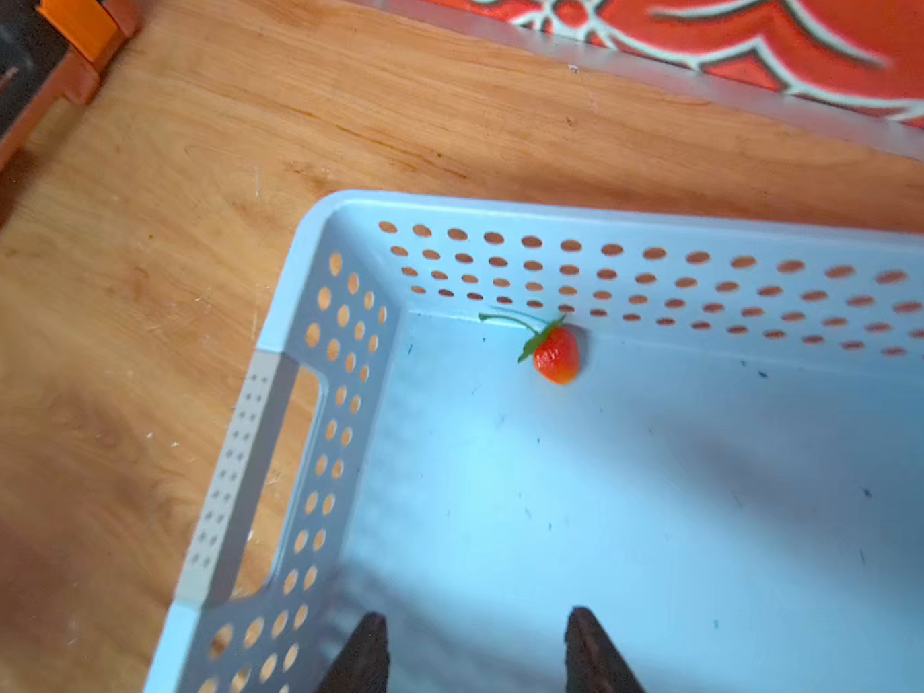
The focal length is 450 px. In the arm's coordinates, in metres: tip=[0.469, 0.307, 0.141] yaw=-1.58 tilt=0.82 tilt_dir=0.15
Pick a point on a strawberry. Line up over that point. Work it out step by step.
Strawberry: pixel (553, 344)
Spot straight below the gripper: (525, 596)
Error right in the image: about 0.017 m
Error up in the image: about 0.105 m
Image right, in the arm's axes = (cos(yaw), sin(yaw)) = (cos(-1.58), sin(-1.58)) = (-0.009, -1.000)
Image up, in the arm's axes = (-sin(yaw), cos(yaw)) = (1.000, -0.009)
Move = error right * image right + error up * image up = 0.017 * (-0.009, -1.000) + 0.105 * (1.000, -0.009) = (0.105, -0.018) m
New position = tip + move = (0.469, 0.307) + (0.105, -0.018) = (0.574, 0.289) m
Distance to move = sqrt(0.105^2 + (-0.018)^2) = 0.107 m
Already lined up (within 0.02 m)? 0.107 >= 0.02, so no
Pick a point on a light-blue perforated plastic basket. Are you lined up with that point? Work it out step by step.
Light-blue perforated plastic basket: pixel (822, 484)
Spot straight below the gripper: (525, 596)
Error right in the image: about 0.130 m
Error up in the image: about 0.044 m
Image right, in the arm's axes = (cos(yaw), sin(yaw)) = (cos(-1.58), sin(-1.58)) = (-0.009, -1.000)
Image up, in the arm's axes = (-sin(yaw), cos(yaw)) = (1.000, -0.009)
Move = error right * image right + error up * image up = 0.130 * (-0.009, -1.000) + 0.044 * (1.000, -0.009) = (0.043, -0.130) m
New position = tip + move = (0.469, 0.307) + (0.043, -0.130) = (0.512, 0.177) m
Distance to move = sqrt(0.043^2 + (-0.130)^2) = 0.137 m
Lined up (within 0.02 m)? 0.137 >= 0.02, so no
